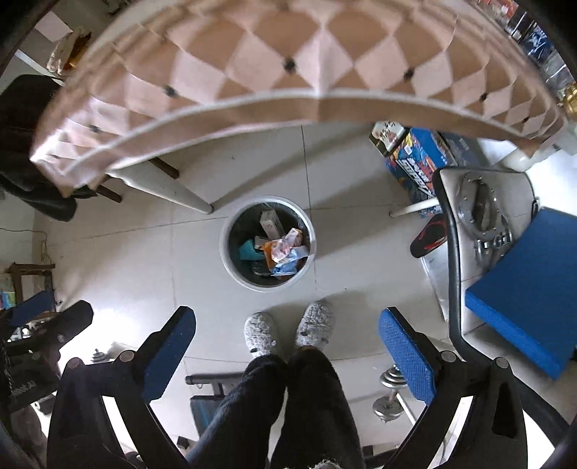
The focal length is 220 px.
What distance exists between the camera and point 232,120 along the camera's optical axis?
0.703 feet

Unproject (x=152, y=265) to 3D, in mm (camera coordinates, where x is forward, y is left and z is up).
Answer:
(773, 539, -80)

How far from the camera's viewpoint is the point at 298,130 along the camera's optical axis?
0.758 metres

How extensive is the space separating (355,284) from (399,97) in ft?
2.025

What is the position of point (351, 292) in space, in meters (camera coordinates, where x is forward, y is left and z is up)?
(0.710, -0.218, -0.157)

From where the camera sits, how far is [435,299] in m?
0.681

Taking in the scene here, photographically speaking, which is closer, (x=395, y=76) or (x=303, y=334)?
(x=395, y=76)

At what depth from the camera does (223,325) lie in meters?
0.733

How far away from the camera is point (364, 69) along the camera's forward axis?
0.145 metres

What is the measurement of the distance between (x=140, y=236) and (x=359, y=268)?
0.873 m

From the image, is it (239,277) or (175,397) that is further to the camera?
(175,397)

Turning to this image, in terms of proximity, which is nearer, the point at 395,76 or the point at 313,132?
the point at 395,76

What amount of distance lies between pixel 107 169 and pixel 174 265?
1.871ft

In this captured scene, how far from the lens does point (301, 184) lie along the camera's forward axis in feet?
2.441

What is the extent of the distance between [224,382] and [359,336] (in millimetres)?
518

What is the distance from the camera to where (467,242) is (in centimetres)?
34.3

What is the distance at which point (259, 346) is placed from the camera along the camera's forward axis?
628 millimetres
